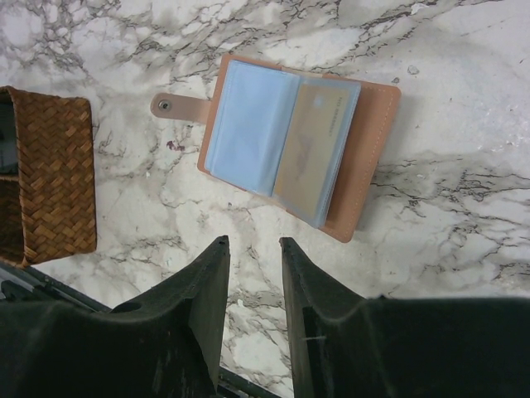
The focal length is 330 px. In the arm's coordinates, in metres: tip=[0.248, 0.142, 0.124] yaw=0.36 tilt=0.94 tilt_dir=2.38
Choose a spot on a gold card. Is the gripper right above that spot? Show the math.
Gold card: pixel (319, 111)
Going straight down, the gripper lands at: (320, 224)
Offset right in the picture ≈ -0.003 m
Offset up in the picture ≈ 0.076 m
Picture right, in the arm's axes = (cos(yaw), sin(yaw)) = (cos(0.36), sin(0.36)) = (0.936, 0.352)
Picture up, in the arm's axes = (-sin(yaw), cos(yaw)) = (-0.352, 0.936)
Move = offset right × picture right + offset up × picture up = -0.003 × (0.936, 0.352) + 0.076 × (-0.352, 0.936) = (-0.030, 0.070) m
New position = tip + move = (0.248, 0.142) + (-0.030, 0.070) = (0.218, 0.212) m
Length of the move = √((-0.030)² + 0.070²) = 0.076 m
Lined up (within 0.02 m)? 0.076 ≥ 0.02, so no
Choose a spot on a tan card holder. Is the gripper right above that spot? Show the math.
Tan card holder: pixel (376, 108)
Going straight down, the gripper lands at: (320, 224)
Offset right in the picture ≈ 0.036 m
Offset up in the picture ≈ 0.072 m
Picture right, in the arm's axes = (cos(yaw), sin(yaw)) = (cos(0.36), sin(0.36)) = (0.936, 0.352)
Picture up, in the arm's axes = (-sin(yaw), cos(yaw)) = (-0.352, 0.936)
Move = offset right × picture right + offset up × picture up = 0.036 × (0.936, 0.352) + 0.072 × (-0.352, 0.936) = (0.008, 0.080) m
New position = tip + move = (0.248, 0.142) + (0.008, 0.080) = (0.256, 0.222) m
Length of the move = √(0.008² + 0.080²) = 0.080 m
Lined up (within 0.02 m)? 0.080 ≥ 0.02, so no
